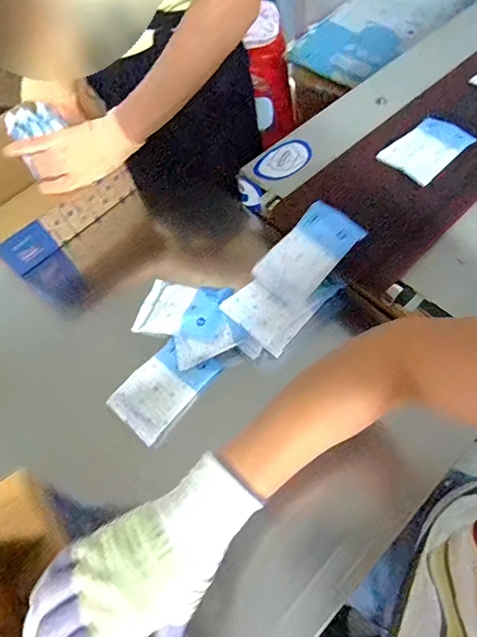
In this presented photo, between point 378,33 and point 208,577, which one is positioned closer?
point 208,577

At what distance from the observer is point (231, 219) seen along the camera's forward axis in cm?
89.1

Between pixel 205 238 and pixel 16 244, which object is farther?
pixel 205 238

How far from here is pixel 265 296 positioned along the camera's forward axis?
22.02 inches

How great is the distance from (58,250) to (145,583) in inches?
21.37

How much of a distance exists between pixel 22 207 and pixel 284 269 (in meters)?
0.392

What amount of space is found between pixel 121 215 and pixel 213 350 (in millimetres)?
348

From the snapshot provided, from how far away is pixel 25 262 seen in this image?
26.82 inches

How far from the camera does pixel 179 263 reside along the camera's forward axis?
0.934m

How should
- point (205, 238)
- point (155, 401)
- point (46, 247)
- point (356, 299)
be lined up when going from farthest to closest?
1. point (205, 238)
2. point (46, 247)
3. point (356, 299)
4. point (155, 401)

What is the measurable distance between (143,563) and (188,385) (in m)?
0.266

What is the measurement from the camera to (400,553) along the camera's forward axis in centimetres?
50.8

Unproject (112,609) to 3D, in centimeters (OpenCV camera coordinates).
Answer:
(-7.9, 18.4, 29.6)

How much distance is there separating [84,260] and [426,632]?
679 mm

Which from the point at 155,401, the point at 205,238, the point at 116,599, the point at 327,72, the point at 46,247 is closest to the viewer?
the point at 116,599

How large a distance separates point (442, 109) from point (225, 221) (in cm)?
46.4

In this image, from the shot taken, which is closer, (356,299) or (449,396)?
(449,396)

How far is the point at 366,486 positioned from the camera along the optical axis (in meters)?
0.651

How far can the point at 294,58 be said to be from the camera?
3.862 ft

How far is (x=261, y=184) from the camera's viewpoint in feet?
2.068

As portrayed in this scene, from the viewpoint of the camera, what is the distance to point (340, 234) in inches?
21.25

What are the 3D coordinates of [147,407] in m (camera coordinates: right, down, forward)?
(-0.111, 0.108, 0.556)

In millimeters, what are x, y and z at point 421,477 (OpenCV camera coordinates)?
(265, 229, 622)
